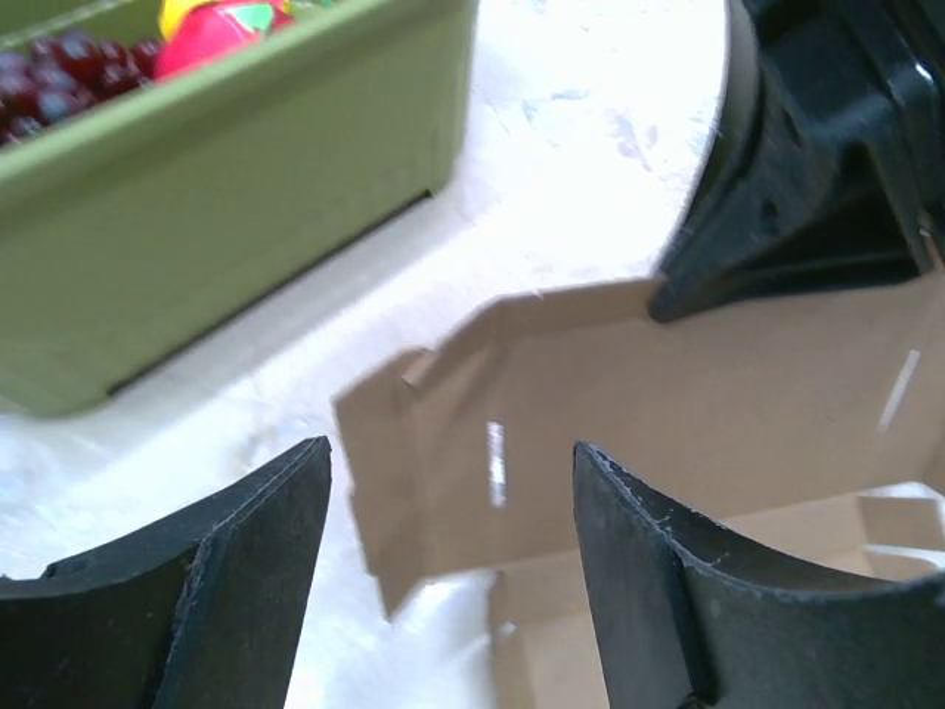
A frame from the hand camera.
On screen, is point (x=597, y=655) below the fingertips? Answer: Yes.
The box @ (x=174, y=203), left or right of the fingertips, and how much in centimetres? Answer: Just about 12.3 centimeters to the left.
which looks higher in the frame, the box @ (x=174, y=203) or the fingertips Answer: The box @ (x=174, y=203) is higher in the frame.
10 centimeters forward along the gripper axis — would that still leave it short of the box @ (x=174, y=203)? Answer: yes
